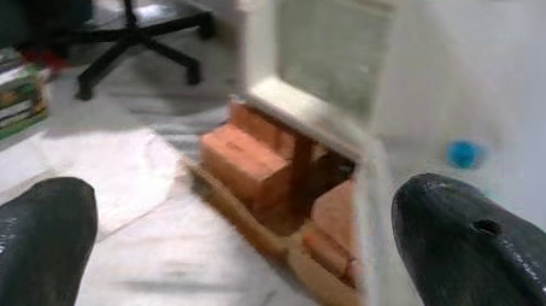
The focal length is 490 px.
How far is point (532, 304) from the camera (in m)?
0.061
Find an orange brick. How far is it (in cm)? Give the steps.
Position in the image: (240, 160)
Edge pixels: (206, 136), (285, 197)
Size in the image = sqrt((285 - 206)**2 + (197 - 136)**2) = 100 px
True size ~ 22.1 cm
Distance = focal length * true size / size in the image = 490 * 22.1 / 100 = 108.3 cm
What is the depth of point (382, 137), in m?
0.674
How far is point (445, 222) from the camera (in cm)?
8.1
